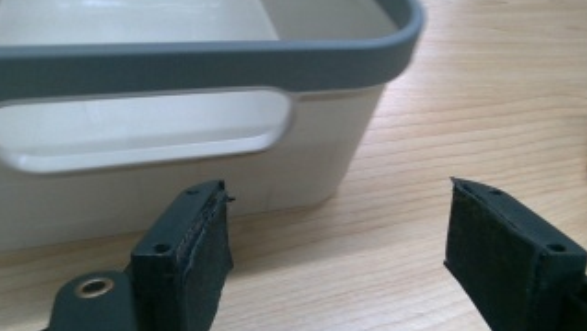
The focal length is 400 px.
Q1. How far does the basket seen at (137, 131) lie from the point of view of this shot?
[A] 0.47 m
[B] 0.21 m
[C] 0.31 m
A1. B

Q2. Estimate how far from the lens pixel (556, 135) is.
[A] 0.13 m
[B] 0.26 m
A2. B

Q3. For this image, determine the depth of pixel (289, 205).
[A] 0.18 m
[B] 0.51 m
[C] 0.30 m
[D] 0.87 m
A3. A

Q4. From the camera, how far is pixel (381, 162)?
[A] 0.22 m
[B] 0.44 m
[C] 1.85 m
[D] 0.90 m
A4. A

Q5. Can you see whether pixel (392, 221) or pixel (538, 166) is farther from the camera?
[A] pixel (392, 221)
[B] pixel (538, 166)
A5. B

